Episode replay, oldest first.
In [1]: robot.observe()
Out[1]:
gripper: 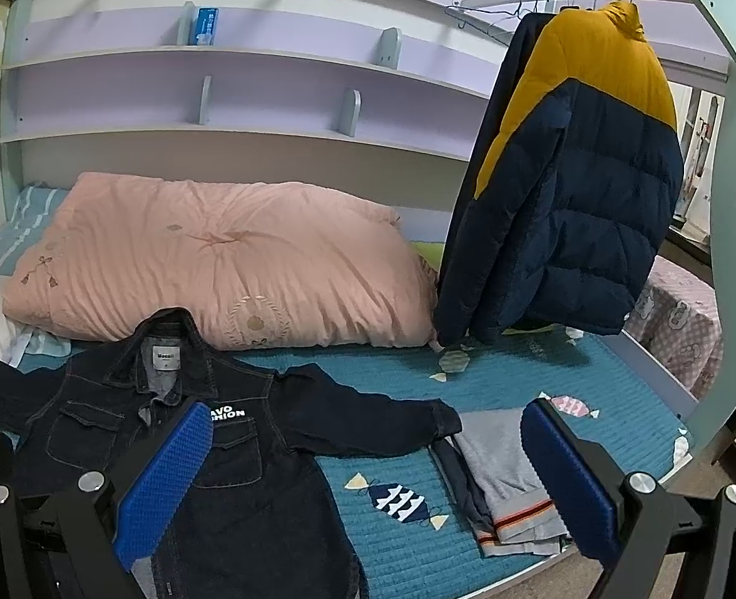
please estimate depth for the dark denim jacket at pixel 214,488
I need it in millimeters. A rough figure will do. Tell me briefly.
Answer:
Around 506mm.
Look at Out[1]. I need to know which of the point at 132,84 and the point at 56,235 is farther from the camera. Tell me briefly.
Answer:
The point at 132,84, it's more distant.
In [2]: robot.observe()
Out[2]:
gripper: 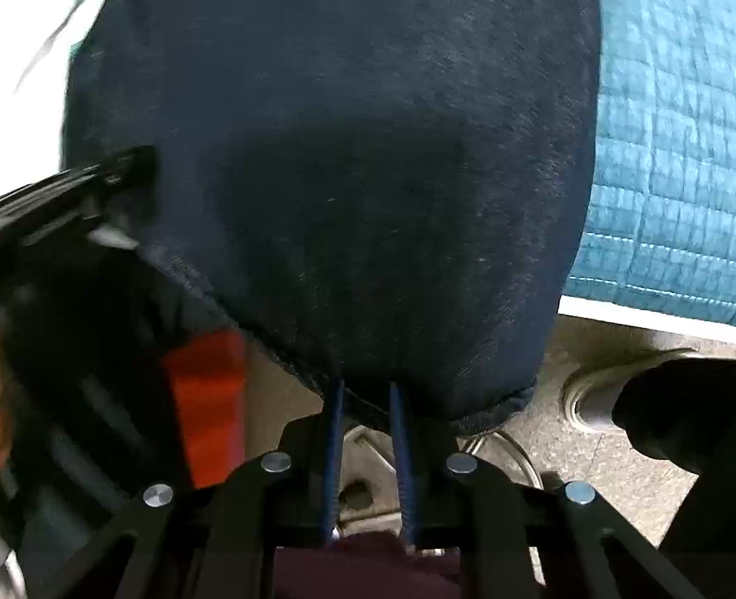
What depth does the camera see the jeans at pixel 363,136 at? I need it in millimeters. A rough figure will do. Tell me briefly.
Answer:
The camera is 123mm from the jeans at pixel 363,136.
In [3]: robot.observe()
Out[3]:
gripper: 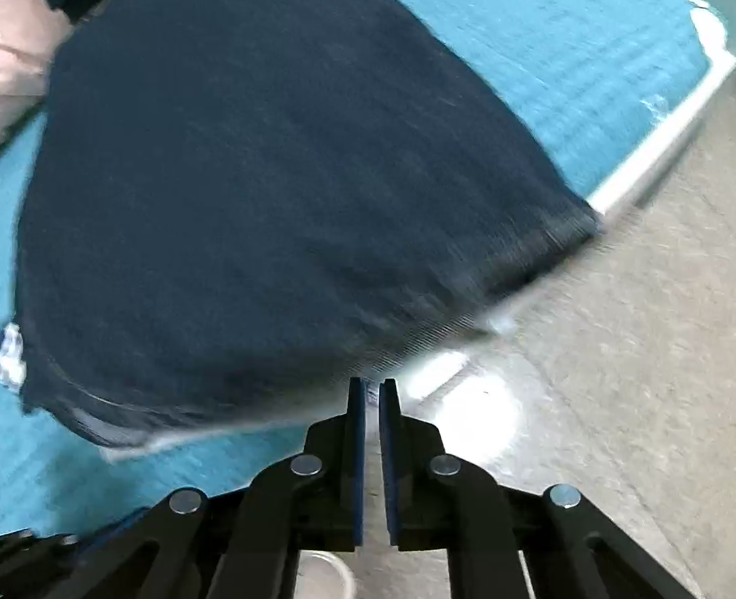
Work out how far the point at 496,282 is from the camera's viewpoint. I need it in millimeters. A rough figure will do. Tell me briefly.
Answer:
146mm.
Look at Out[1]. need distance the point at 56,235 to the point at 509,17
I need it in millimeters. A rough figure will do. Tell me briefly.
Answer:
~1664mm
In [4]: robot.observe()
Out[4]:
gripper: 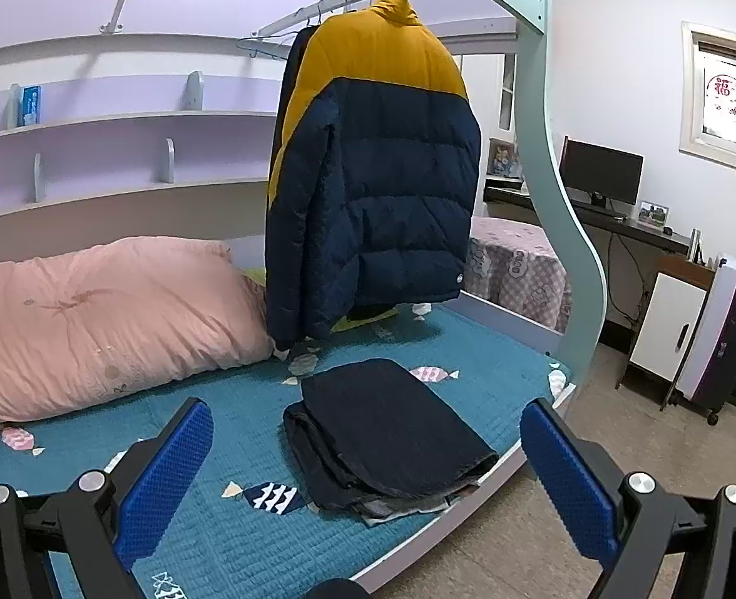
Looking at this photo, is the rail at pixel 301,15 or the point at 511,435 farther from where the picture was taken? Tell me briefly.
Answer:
The more distant is the rail at pixel 301,15.
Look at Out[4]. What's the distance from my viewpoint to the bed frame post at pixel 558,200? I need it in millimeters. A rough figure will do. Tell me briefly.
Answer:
947mm from the camera.
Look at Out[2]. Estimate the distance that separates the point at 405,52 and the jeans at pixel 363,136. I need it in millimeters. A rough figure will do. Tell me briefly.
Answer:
About 34mm apart.
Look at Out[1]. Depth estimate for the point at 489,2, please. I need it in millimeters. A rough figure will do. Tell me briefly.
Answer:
Around 908mm.
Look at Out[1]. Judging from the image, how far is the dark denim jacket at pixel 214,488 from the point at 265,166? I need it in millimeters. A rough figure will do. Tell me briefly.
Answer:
The distance is about 969mm.
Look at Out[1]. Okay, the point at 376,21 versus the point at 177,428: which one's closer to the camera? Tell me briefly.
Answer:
I'd say the point at 177,428.
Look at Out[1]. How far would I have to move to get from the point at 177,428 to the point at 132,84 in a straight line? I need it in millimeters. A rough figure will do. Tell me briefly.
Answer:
Estimated: 1243mm.
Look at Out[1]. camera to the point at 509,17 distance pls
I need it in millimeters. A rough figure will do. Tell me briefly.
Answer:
It's roughly 1129mm from the lens.
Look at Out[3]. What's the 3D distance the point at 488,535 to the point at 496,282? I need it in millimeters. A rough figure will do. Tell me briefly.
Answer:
Straight line: 105mm.
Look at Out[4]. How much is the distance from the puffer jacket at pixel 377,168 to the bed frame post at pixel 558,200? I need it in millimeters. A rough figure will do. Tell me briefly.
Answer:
Somewhere around 521mm.
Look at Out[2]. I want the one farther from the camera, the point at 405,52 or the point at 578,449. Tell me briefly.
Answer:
It would be the point at 578,449.
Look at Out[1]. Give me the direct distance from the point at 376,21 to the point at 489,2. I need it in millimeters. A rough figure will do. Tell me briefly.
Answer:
393mm
